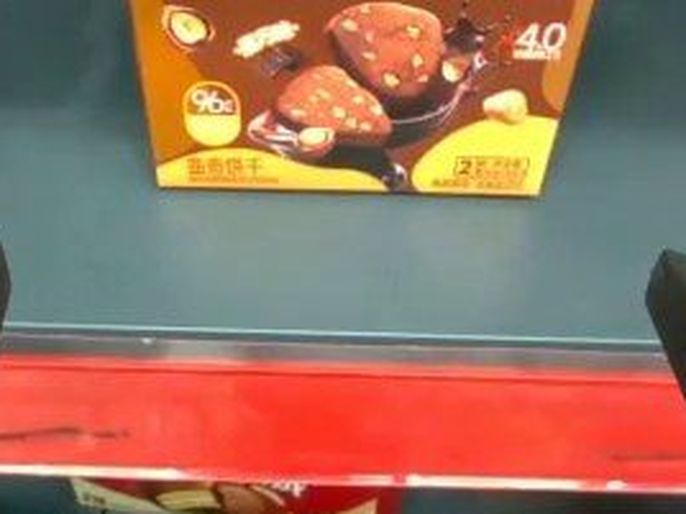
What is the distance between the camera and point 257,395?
0.833 ft

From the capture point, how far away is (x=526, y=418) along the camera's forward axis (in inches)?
10.17

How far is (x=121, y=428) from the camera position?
0.842 feet

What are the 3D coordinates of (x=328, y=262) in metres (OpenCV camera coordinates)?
(-0.005, 0.002, 0.280)

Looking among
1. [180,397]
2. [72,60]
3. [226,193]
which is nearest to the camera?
[180,397]

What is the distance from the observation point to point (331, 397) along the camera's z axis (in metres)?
0.26

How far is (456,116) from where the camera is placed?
0.28 metres

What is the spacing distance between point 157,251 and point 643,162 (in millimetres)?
184

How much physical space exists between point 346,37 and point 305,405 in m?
0.11

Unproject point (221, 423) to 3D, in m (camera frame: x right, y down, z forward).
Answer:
(-0.038, 0.052, 0.257)

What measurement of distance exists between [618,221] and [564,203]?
0.02 meters

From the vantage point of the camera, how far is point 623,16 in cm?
40.3

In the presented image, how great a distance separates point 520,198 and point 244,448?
13.3cm

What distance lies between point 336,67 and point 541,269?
0.09m

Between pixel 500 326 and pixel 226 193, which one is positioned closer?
pixel 500 326

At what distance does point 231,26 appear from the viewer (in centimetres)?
25.5

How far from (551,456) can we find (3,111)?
9.77 inches

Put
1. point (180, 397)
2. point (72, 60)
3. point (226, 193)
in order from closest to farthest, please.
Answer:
point (180, 397), point (226, 193), point (72, 60)

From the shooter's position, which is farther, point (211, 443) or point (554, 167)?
point (554, 167)

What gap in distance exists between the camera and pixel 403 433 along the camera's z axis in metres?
0.26

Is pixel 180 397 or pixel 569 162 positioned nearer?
pixel 180 397

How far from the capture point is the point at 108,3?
1.311 feet

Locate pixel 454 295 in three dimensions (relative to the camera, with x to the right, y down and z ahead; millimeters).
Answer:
(35, 13, 271)
